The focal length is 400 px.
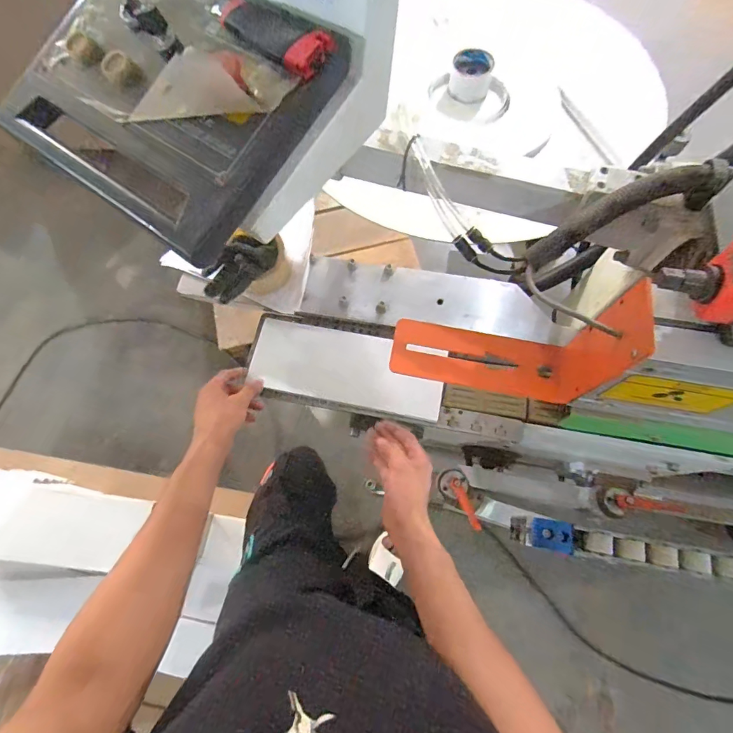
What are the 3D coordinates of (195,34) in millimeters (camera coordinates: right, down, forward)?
(-169, -328, 398)

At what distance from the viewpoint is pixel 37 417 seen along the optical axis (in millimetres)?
1578

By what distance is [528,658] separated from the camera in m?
1.277

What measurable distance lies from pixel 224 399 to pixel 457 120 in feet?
2.365

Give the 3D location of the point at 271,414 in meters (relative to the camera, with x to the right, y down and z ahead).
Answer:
(-0.338, 0.171, 1.432)

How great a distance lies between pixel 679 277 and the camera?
0.345m

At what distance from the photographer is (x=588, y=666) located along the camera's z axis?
1213mm

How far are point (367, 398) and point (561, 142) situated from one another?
2.085ft

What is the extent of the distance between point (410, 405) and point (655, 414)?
12.17 inches

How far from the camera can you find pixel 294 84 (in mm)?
363

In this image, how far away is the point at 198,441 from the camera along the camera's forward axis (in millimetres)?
484

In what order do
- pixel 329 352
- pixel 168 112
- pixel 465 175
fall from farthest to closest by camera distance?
pixel 329 352 > pixel 465 175 > pixel 168 112

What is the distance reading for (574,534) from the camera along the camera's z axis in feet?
1.866

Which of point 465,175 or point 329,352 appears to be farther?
point 329,352

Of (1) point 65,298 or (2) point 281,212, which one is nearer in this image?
(2) point 281,212

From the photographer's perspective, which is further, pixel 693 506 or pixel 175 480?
pixel 693 506

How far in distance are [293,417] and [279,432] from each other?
72 millimetres

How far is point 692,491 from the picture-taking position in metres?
1.258

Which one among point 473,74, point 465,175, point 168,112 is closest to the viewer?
point 168,112

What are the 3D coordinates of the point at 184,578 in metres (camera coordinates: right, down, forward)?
(-0.190, 0.222, 0.422)

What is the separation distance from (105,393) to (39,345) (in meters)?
0.322

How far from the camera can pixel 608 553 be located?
1.786 feet

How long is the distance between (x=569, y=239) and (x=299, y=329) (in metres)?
0.398
